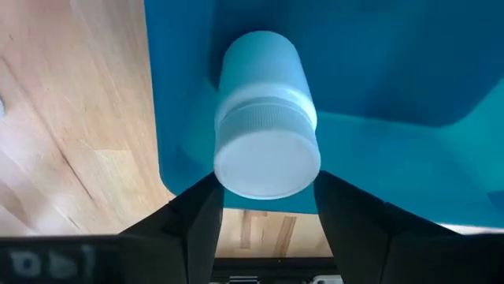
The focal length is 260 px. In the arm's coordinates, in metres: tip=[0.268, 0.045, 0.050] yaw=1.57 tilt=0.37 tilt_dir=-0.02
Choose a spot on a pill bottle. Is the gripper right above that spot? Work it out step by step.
Pill bottle: at (264, 127)
Going straight down, the gripper lands at: (268, 101)
Error right in the picture: about -0.006 m
Error up in the picture: about 0.037 m (as if seen from straight overhead; perspective puts the point's pixel below the landing spot)
Picture right, in the arm's axes = (cos(yaw), sin(yaw)) = (cos(1.57), sin(1.57)) = (0.001, 1.000)
Picture up, in the arm's axes = (-sin(yaw), cos(yaw)) = (-1.000, 0.001)
Move = error right * picture right + error up * picture up = -0.006 * (0.001, 1.000) + 0.037 * (-1.000, 0.001) = (-0.037, -0.006) m
Target = tip + move = (0.268, 0.045) + (-0.037, -0.006) = (0.231, 0.039) m
Length of the move = sqrt((-0.037)^2 + (-0.006)^2) = 0.037 m
Lined up (within 0.02 m)? 0.037 >= 0.02, so no
